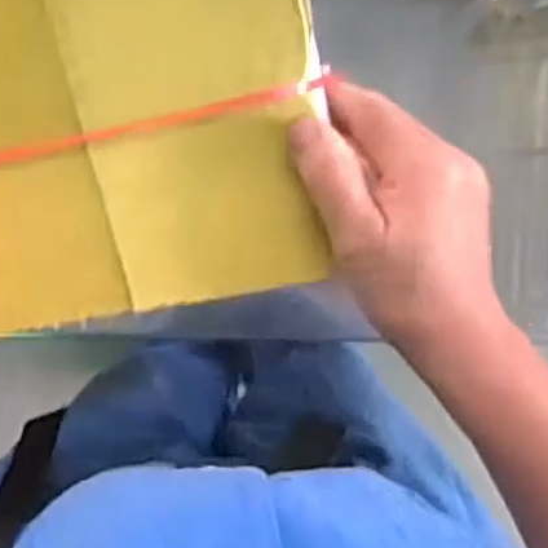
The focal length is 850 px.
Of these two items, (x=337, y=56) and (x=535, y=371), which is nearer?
(x=535, y=371)

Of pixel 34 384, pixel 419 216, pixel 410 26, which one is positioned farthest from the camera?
pixel 34 384

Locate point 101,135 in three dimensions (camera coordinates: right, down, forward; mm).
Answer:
(-78, -63, 377)

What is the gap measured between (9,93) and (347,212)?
16.6cm

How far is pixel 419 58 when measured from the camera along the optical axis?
487 mm

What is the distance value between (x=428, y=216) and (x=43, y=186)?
0.171 m

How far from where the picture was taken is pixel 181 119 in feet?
1.243

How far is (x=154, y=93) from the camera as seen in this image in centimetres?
37.7

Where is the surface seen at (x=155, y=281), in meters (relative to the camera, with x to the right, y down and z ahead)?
(-0.054, 0.003, 0.387)

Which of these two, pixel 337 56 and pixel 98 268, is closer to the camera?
pixel 98 268

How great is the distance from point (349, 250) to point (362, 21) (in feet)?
0.592

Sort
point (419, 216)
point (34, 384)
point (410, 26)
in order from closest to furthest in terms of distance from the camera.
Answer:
point (419, 216)
point (410, 26)
point (34, 384)

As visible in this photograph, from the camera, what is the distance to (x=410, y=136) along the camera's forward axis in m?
0.379

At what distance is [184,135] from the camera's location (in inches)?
14.95

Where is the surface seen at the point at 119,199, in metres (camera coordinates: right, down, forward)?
(-0.070, -0.034, 0.381)

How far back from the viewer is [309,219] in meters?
0.379

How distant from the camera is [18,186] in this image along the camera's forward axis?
0.383 metres

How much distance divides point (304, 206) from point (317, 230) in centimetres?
1.2

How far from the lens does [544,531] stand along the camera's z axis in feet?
1.236

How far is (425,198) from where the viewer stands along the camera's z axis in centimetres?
36.3

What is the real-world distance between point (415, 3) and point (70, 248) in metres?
0.241

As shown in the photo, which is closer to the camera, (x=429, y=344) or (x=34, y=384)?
(x=429, y=344)

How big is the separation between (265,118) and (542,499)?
0.651 feet
